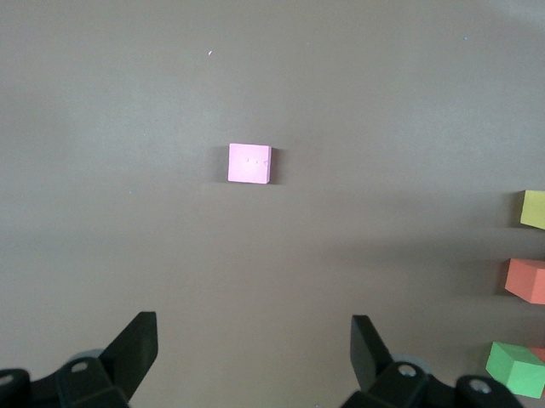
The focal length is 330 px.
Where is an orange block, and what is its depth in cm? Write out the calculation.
Location: (526, 272)
Opposite edges: (524, 299), (527, 259)
Apparent size = sqrt((527 - 524)**2 + (299 - 259)**2) = 40 px
Physical size ~ 6.9 cm
Depth = focal length * physical size / apparent size = 330 * 6.9 / 40 = 56.9 cm
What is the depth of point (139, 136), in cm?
58.0
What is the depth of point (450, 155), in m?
0.567
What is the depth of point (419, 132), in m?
0.563
